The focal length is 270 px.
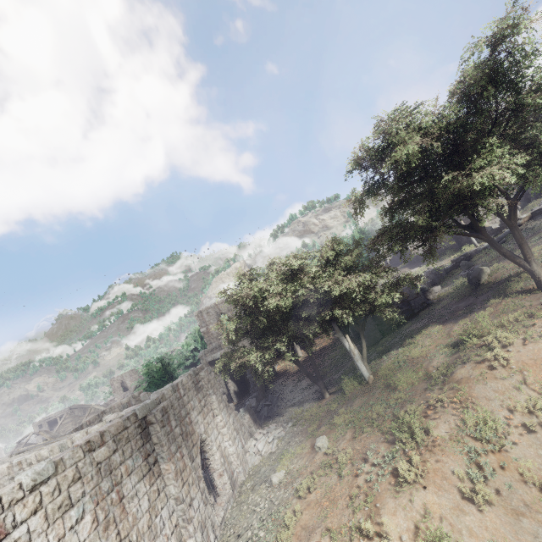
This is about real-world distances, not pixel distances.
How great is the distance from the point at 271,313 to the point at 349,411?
261 inches

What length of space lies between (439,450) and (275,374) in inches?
902

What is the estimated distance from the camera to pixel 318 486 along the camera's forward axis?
991cm

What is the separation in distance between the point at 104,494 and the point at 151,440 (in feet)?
8.13

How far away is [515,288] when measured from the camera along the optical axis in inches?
584

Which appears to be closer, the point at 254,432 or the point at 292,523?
the point at 292,523

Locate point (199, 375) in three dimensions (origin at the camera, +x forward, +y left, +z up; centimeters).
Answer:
(1566, 413, -604)

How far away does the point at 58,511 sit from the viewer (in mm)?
6270

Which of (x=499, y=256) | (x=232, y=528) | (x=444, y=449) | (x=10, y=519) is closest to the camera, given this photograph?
(x=10, y=519)

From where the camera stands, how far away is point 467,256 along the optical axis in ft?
93.2

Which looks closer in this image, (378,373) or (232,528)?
(232,528)

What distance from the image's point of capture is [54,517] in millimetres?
6152

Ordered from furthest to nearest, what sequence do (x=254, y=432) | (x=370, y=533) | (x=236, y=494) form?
(x=254, y=432), (x=236, y=494), (x=370, y=533)

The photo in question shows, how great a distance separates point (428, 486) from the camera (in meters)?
7.69

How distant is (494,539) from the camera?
257 inches

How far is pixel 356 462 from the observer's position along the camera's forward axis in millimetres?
9953

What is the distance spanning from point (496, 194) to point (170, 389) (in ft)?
58.2

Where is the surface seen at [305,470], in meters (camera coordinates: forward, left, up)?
(11.72, -1.48, -8.62)

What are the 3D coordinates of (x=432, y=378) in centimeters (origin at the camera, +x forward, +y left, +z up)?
(1179, -702, -470)

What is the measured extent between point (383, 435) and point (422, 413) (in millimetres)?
1723

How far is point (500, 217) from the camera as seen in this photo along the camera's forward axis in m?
13.5

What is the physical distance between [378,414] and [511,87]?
14851 millimetres
